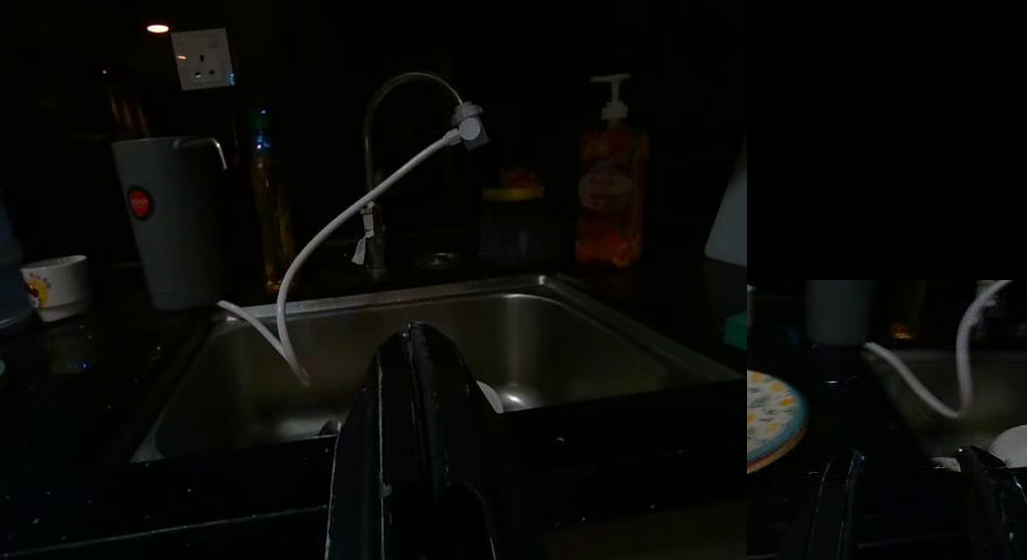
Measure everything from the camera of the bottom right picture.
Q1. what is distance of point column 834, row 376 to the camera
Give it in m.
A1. 0.532 meters

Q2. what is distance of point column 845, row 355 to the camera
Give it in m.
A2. 0.614 meters

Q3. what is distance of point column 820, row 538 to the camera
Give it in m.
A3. 0.074 meters

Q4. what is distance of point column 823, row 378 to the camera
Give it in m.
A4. 0.524 meters

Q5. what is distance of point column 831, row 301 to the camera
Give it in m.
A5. 0.606 meters

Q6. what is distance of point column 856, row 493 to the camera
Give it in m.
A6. 0.088 meters

